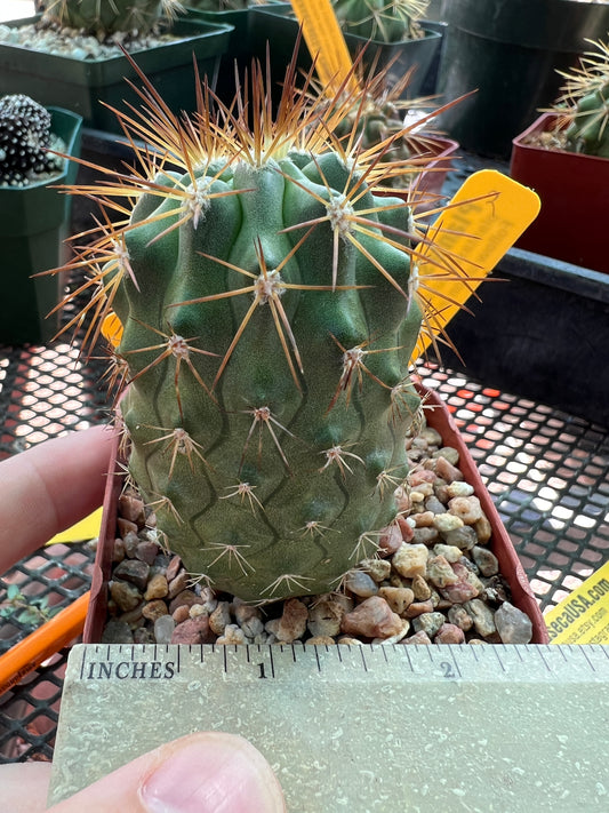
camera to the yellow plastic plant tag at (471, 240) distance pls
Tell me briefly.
The camera is 19.3 cm from the yellow plastic plant tag at (471, 240).

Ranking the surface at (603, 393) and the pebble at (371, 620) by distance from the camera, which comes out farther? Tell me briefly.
It's the surface at (603, 393).

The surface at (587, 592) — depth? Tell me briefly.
Maybe 20.1 cm.

